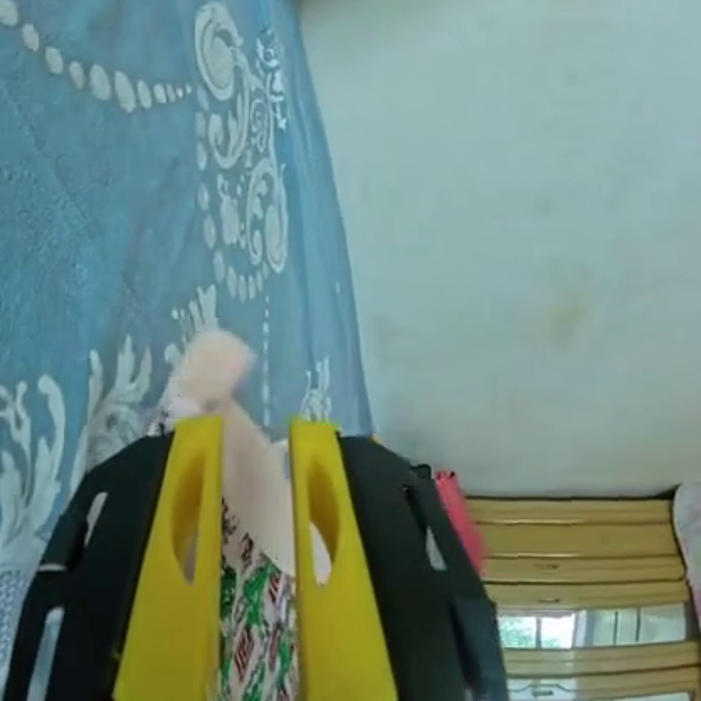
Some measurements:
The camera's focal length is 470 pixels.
- point (14, 172) farther than point (320, 643) by: 7.4 centimetres
- point (668, 337) farther than point (268, 639) by: 74.5 centimetres
- point (567, 140) farther than point (91, 355) by: 58.6 centimetres
- point (145, 288) → point (91, 355) length: 6.0 centimetres
- viewer distance to point (145, 288): 23.1 centimetres
- point (668, 337) distance from point (320, 643): 140.3 centimetres
